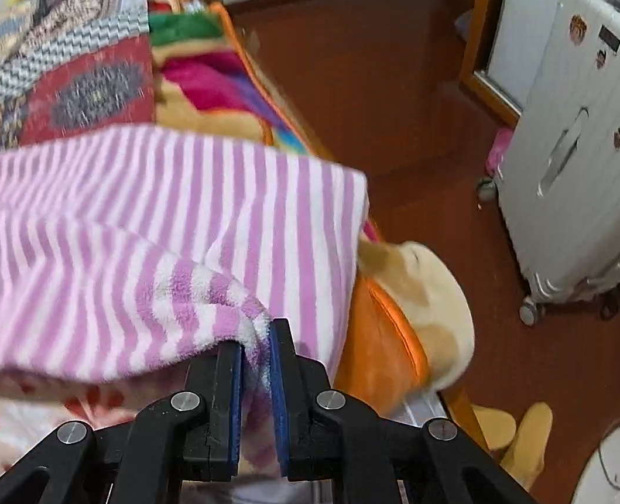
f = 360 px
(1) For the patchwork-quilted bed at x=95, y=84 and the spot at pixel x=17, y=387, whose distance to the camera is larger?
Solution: patchwork-quilted bed at x=95, y=84
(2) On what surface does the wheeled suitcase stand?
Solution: A reddish-brown floor
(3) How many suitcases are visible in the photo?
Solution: There is one suitcase visible.
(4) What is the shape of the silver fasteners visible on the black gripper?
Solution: Round
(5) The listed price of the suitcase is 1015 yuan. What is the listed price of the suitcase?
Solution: The listed price of the suitcase is 1015 yuan.
